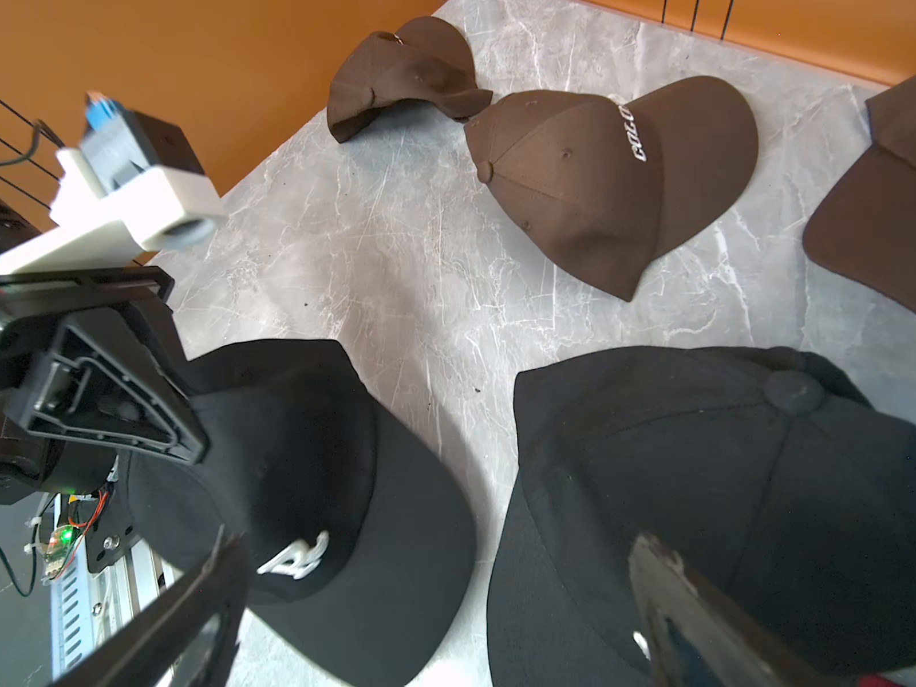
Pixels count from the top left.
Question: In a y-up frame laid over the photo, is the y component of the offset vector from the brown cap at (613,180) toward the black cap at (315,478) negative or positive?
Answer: negative

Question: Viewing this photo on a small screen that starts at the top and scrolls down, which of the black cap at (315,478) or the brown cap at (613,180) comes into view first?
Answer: the brown cap

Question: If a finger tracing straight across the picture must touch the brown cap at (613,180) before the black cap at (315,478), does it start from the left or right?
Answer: right

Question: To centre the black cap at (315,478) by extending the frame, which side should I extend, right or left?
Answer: left

